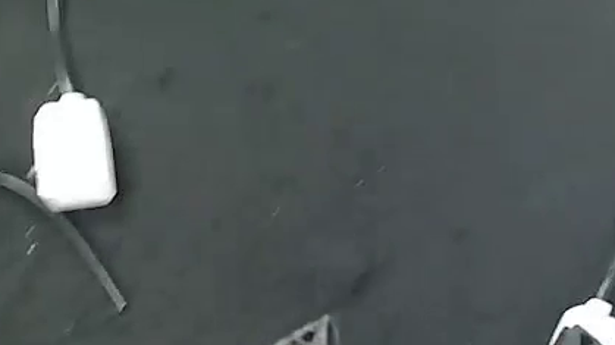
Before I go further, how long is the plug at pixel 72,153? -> About 2.3 inches
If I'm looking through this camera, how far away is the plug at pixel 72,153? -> About 12.5 inches
